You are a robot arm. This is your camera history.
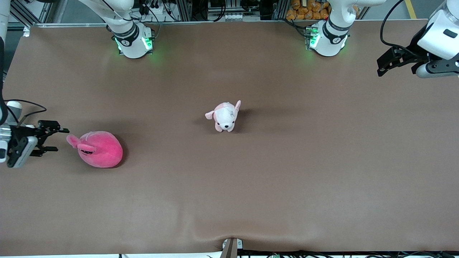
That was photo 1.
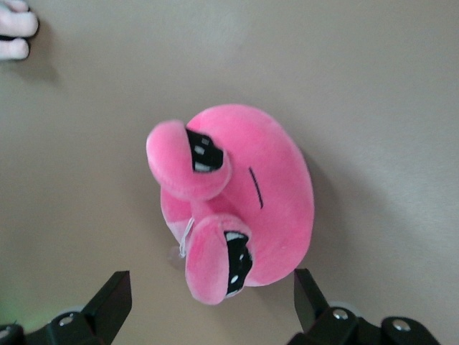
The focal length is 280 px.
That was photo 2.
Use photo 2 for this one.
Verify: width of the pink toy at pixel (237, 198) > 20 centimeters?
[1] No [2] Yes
[1]
